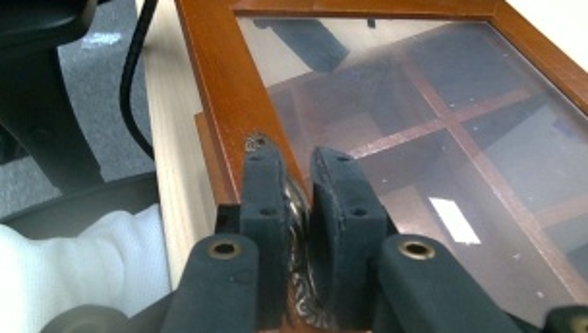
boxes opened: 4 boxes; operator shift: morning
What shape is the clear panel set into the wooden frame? The clear panel is rectangular.
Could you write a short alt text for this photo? Black gripper fingers close around an ornate metal piece on the edge of a wooden box with a clear lid.
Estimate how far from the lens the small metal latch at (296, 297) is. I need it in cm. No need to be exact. 9 cm
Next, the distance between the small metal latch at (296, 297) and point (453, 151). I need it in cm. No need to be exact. 13 cm
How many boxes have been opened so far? So far, 4 boxes have been opened.
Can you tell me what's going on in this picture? A dark gripper is reaching over the edge of a reddish-brown wooden box with a see-through top and dividers inside, with an ornate metal piece between its fingers.
